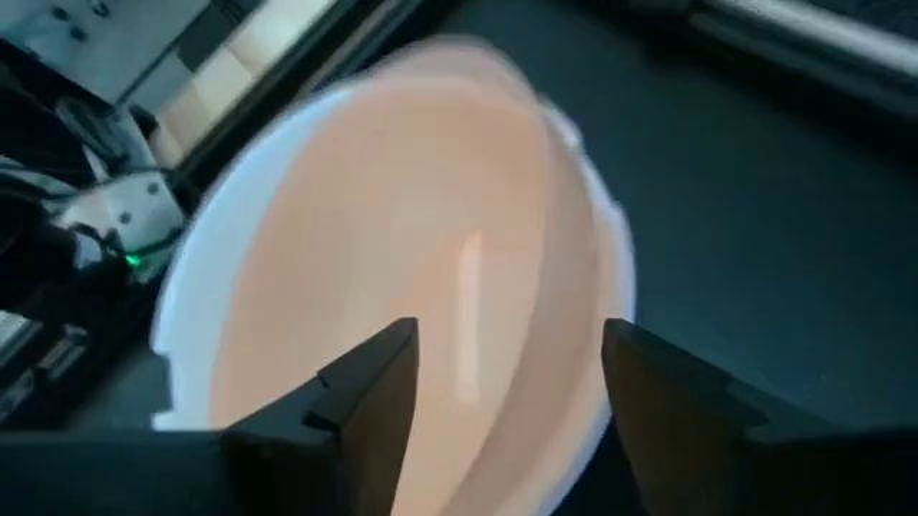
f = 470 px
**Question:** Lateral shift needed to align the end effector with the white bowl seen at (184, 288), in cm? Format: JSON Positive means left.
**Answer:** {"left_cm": 12.4}

